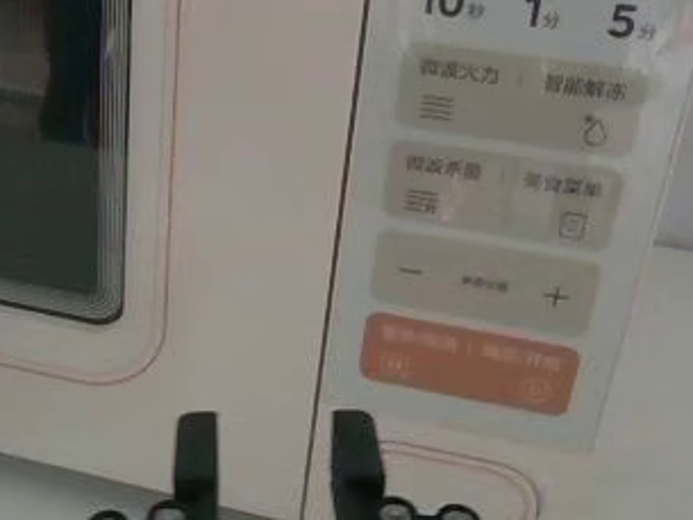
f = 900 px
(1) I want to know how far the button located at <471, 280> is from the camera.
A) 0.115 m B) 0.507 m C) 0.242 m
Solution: C
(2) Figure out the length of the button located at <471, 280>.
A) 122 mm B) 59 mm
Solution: B
